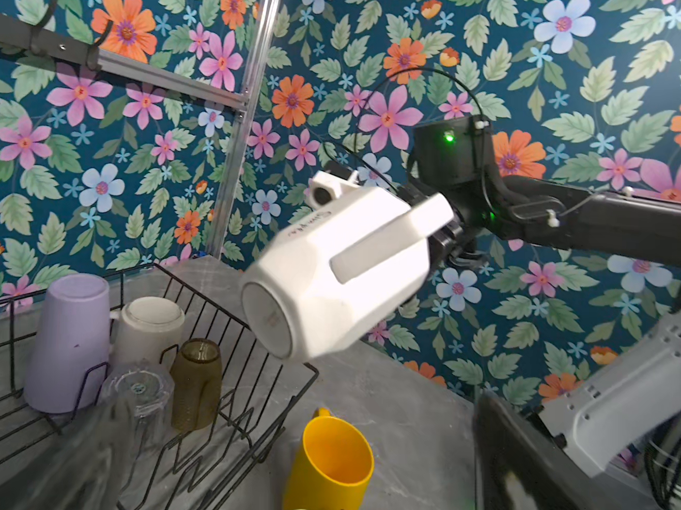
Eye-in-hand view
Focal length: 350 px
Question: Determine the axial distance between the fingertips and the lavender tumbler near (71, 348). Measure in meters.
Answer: 0.222 meters

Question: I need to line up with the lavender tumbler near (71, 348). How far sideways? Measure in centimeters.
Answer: 25.3 centimeters to the left

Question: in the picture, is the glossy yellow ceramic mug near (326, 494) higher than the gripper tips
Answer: nope

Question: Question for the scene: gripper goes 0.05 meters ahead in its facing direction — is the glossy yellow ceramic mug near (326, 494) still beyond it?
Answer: yep

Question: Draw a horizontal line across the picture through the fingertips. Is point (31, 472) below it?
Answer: yep

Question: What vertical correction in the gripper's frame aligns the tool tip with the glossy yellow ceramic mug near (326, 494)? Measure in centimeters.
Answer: 29.3 centimeters down

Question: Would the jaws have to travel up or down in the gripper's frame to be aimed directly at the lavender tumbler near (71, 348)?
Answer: down

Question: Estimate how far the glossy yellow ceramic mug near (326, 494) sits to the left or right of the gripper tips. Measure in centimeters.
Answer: 2.4 centimeters to the right

